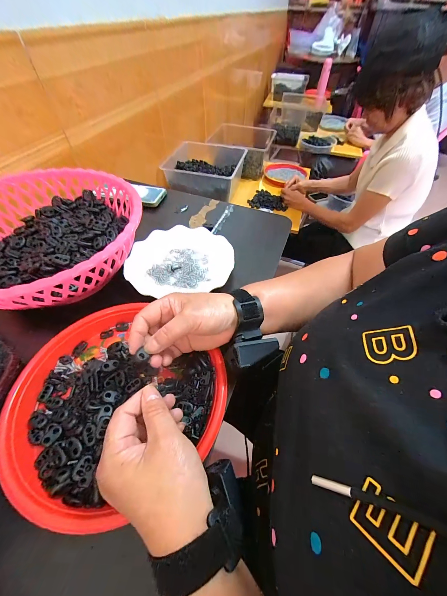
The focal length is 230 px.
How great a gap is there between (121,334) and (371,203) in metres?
0.87

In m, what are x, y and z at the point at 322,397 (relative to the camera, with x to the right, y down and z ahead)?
(0.081, 0.081, 0.181)

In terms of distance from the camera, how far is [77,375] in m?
0.30

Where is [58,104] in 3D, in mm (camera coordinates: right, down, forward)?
(-347, -407, 511)

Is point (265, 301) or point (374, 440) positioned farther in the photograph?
point (265, 301)

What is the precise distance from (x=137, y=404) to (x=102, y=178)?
0.40 m

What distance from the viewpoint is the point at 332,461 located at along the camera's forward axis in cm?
15.0

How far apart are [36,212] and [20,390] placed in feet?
1.07

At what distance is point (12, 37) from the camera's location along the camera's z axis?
16.56 inches

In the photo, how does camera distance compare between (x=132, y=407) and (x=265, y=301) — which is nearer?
(x=132, y=407)

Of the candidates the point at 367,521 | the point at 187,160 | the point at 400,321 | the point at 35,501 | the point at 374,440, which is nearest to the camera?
the point at 367,521

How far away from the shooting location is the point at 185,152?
105.2 cm

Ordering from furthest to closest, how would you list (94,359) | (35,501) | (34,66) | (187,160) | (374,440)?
(187,160), (34,66), (94,359), (35,501), (374,440)

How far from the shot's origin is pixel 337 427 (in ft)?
0.53

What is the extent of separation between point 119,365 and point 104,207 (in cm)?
30.4

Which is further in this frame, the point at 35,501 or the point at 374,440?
the point at 35,501

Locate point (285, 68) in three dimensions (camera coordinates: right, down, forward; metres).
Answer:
(0.562, -2.056, 2.106)

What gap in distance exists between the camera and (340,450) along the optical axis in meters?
0.15

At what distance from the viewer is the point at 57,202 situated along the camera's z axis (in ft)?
1.47

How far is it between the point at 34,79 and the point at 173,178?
456 millimetres

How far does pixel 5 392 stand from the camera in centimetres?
26.9

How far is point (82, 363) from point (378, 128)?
1052 millimetres

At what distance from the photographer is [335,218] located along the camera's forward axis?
0.88 meters
